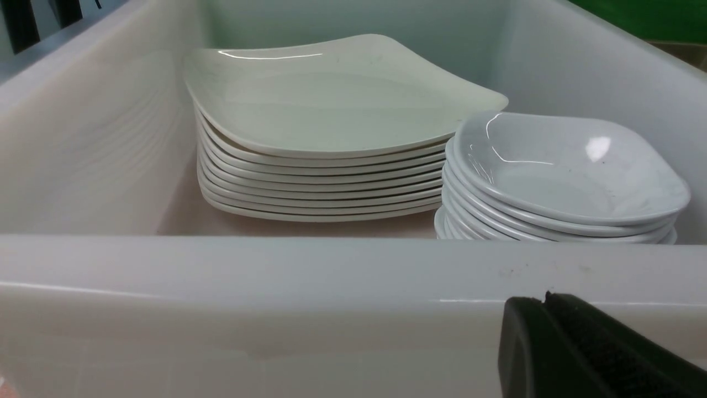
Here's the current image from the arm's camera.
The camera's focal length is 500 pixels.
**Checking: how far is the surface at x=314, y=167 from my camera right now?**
34.0 cm

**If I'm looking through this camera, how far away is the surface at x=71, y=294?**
13.9 cm

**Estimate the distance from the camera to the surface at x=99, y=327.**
14.6 cm

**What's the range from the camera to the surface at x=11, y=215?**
22.4 cm

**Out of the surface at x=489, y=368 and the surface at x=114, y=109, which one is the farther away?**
the surface at x=114, y=109

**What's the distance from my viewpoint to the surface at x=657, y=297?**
13.9 cm

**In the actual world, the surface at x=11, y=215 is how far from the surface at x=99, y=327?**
11.6 cm

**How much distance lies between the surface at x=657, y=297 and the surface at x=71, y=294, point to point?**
16.2 cm

